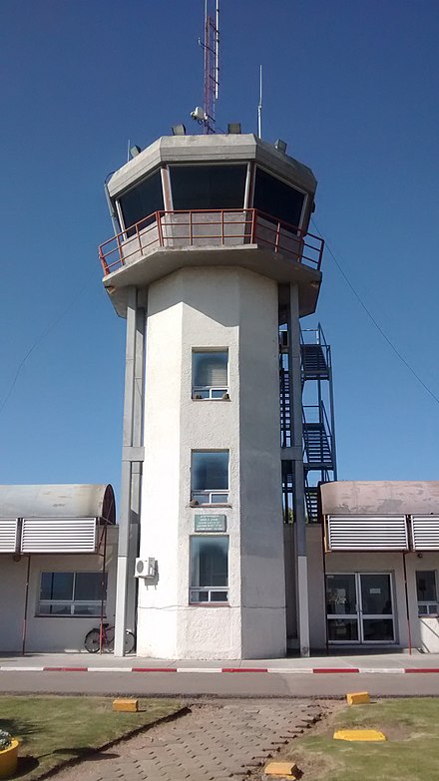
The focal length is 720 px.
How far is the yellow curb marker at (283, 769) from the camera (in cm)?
752.3
